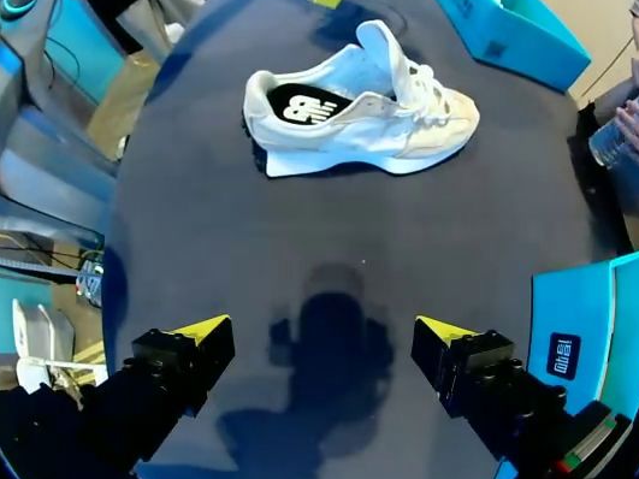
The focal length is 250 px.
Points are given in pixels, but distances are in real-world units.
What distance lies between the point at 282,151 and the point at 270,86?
7.2cm

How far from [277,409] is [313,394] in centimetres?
5.1

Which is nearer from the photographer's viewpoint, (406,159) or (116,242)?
(406,159)

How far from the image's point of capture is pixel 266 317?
10.74 inches

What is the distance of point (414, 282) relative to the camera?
26.9cm

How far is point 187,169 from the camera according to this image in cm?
31.4

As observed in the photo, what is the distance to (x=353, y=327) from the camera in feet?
0.87

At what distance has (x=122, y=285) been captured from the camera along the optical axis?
289mm

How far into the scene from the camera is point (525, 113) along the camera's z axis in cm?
30.0

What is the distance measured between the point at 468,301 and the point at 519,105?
370 mm

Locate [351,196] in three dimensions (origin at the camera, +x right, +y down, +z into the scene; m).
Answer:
(0.038, -0.050, 0.291)

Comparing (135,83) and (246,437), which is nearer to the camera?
(246,437)

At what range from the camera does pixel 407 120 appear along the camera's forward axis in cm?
22.4

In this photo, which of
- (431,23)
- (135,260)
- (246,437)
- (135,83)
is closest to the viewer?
(246,437)

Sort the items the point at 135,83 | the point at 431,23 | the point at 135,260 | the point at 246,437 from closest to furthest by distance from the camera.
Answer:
1. the point at 246,437
2. the point at 135,260
3. the point at 431,23
4. the point at 135,83

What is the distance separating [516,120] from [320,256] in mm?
400

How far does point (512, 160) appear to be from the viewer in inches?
11.27

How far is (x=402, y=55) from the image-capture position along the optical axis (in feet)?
0.52

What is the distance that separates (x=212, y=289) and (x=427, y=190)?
0.29 m

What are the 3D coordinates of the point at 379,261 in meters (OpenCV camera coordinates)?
(0.067, 0.025, 0.276)

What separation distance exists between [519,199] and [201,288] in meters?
0.45

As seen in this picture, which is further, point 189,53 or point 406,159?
point 189,53

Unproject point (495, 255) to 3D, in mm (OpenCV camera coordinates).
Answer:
(223, 23, 266)
